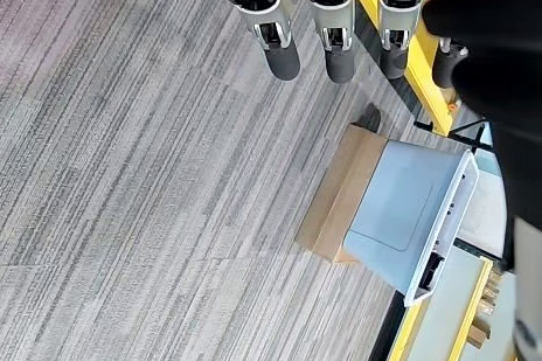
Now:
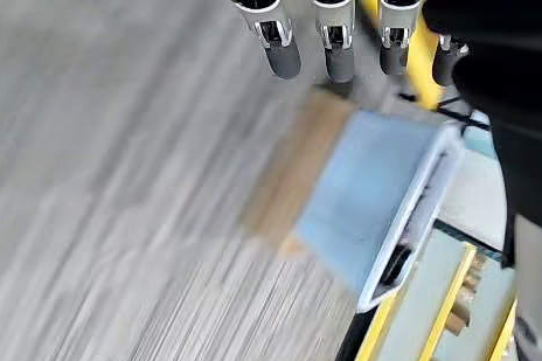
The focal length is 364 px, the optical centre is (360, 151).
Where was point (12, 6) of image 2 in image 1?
[174, 86]
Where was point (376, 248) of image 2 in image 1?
[416, 256]
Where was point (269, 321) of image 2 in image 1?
[313, 330]
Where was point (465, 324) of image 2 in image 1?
[486, 336]
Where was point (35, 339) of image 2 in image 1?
[157, 332]
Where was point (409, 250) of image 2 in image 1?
[440, 258]
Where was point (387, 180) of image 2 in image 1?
[419, 200]
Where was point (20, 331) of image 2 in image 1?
[148, 324]
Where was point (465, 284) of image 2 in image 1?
[484, 297]
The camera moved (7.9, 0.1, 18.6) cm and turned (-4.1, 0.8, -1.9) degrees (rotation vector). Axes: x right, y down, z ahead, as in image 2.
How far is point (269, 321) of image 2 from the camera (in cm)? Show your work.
Same point in image 1: (313, 330)
Lens distortion: small
Corrected for the turn = (313, 330) rotated by (4.1, -0.8, 1.9) degrees = (304, 297)
Shift in x = 304 - 269 = 35 px
Pixels from centre = 304 - 360 = -56 px
Depth = (focal length * move right - pixels from centre * move ahead) / shift = (364 * 7.9 - (-56) * 18.6) / 35 = (2875.6 - (-1041.6)) / 35 = 3917.2 / 35 = 111.9 cm
